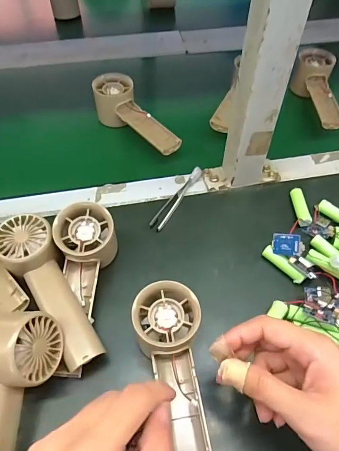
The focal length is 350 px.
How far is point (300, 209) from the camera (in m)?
0.402
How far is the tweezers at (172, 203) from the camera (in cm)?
41.8
